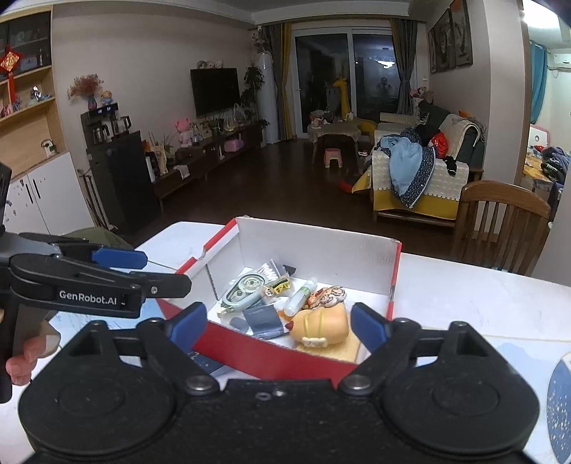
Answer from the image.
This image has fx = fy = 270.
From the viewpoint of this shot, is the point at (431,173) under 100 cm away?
nope
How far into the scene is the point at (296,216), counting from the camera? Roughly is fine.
I'd estimate 221 cm.
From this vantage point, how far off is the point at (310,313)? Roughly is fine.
I'd estimate 32 cm.
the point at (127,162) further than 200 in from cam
nope
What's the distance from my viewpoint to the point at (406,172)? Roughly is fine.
I'd estimate 152 cm.
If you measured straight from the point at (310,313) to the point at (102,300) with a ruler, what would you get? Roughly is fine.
Straight line: 24 cm.
